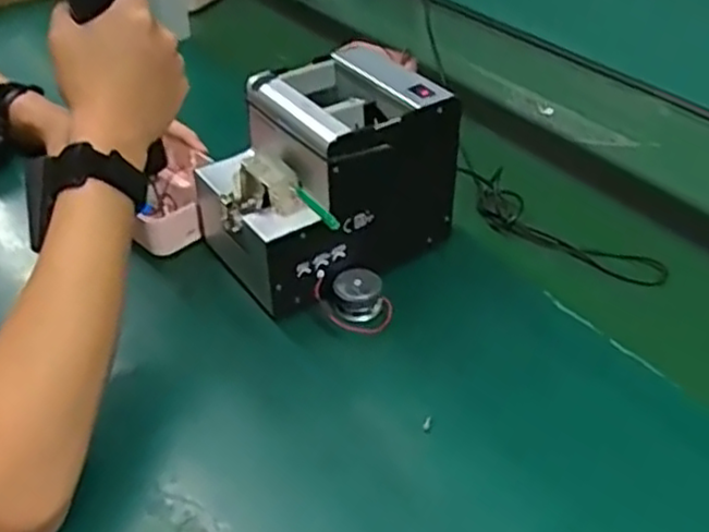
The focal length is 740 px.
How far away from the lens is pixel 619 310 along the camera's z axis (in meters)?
0.619

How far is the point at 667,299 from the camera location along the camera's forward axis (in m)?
0.638

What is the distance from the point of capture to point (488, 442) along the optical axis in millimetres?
491

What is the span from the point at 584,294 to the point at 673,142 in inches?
16.93

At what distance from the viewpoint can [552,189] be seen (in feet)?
2.465

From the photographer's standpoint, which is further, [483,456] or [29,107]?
[29,107]

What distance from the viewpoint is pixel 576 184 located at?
76.7 cm

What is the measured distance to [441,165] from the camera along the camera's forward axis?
0.607 metres

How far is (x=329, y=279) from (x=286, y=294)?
0.117ft

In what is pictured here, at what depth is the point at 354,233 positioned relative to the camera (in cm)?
58.8

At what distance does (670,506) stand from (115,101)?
0.439 meters

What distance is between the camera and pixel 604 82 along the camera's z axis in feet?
3.192

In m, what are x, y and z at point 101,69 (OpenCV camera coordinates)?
(-0.174, -0.135, 0.512)

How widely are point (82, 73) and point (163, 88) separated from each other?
0.055 m

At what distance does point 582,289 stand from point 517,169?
0.573 ft

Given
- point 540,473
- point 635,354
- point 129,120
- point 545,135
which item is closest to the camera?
point 540,473

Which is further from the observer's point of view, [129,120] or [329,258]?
[329,258]

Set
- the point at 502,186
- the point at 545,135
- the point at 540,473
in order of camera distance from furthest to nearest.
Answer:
the point at 545,135
the point at 502,186
the point at 540,473

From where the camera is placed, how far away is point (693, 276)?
670 mm

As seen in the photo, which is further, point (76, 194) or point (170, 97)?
point (170, 97)

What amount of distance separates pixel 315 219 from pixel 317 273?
4.5 centimetres

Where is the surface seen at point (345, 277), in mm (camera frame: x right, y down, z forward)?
(-7, 9, 601)

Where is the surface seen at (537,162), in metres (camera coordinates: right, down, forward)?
(0.192, -0.108, 0.782)
